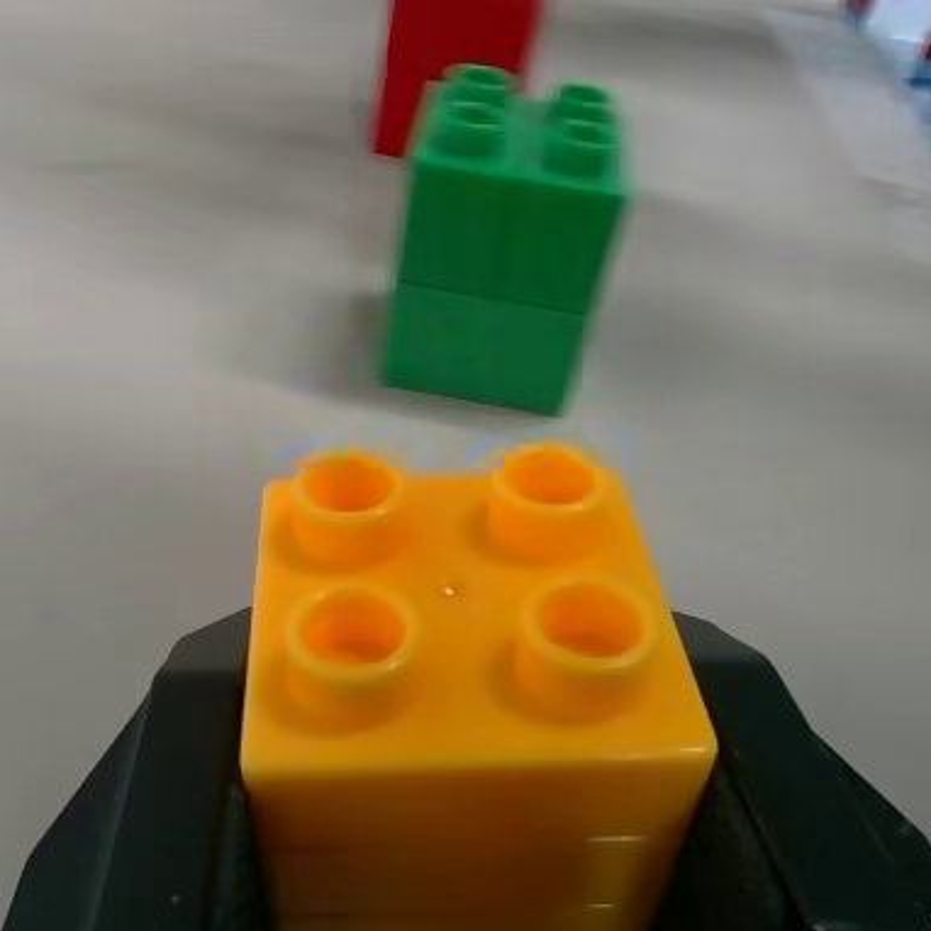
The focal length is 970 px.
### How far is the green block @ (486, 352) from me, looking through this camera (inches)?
5.9in

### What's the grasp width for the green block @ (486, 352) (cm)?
1.7cm

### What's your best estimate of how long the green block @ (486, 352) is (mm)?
30mm

